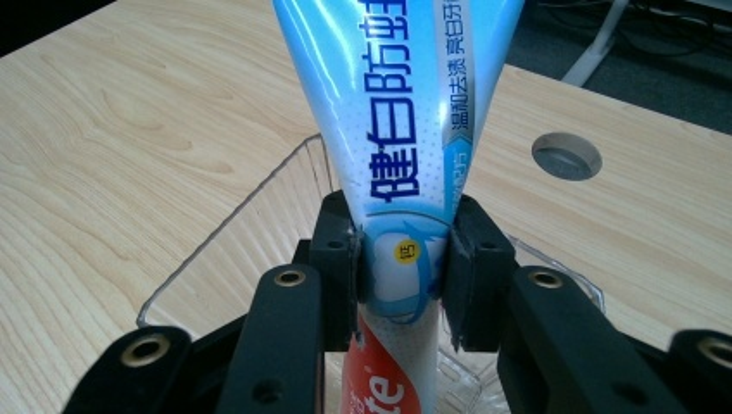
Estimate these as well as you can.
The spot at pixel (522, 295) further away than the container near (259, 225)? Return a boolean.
False
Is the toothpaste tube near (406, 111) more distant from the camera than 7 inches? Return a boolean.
False
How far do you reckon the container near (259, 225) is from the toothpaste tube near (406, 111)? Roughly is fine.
About 8 inches, straight-line.
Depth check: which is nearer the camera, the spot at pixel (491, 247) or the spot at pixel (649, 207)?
The spot at pixel (491, 247), by the look of it.
